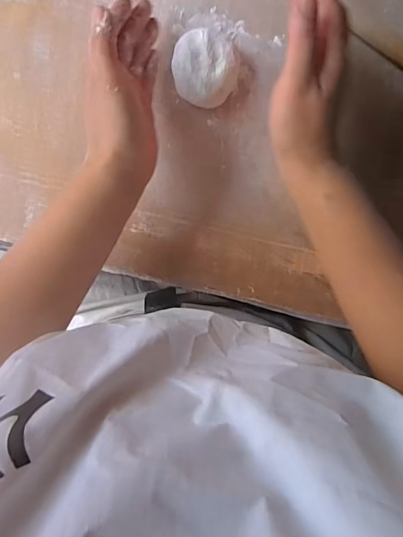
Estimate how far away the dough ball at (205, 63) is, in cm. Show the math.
Endpoints: (206, 25), (206, 110)
True size ≈ 7.4 cm
Size in the image = 110 - 25 = 85 px
Focal length ≈ 430 px
Distance = focal length · true size / size in the image = 430 · 7.4 / 85 = 37.4 cm
